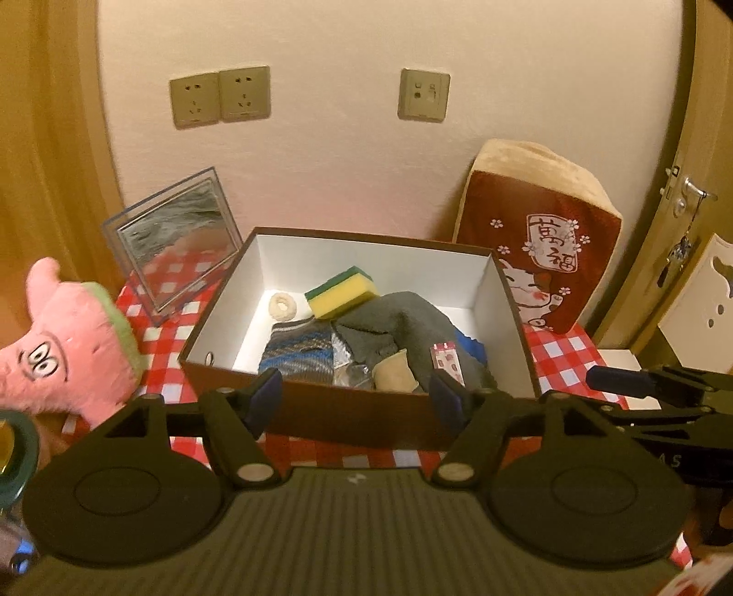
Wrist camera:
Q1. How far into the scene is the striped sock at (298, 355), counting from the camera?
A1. 38.0 centimeters

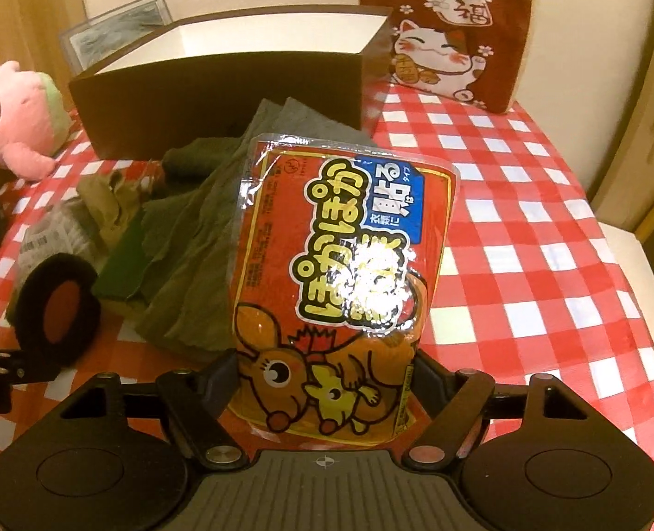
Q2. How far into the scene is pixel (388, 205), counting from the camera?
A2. 13.7 centimeters

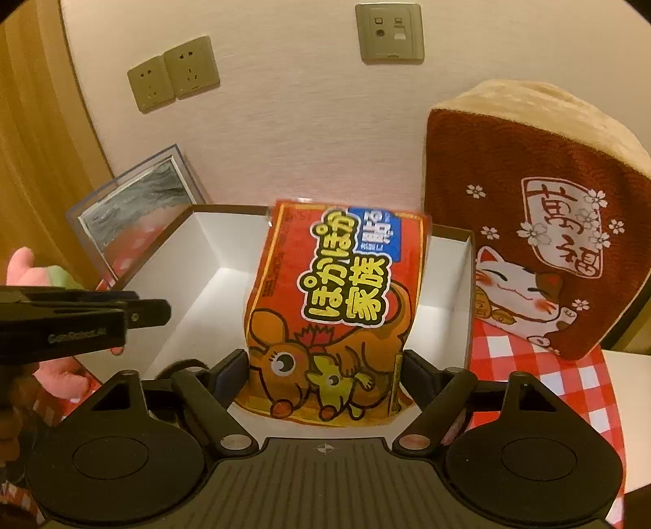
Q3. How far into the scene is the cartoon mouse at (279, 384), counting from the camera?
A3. 13.0 centimeters

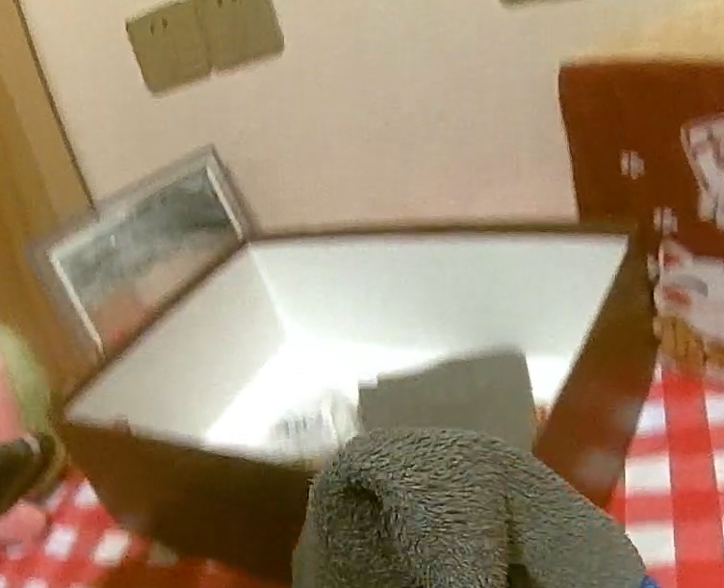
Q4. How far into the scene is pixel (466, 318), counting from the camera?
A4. 54.1 centimeters

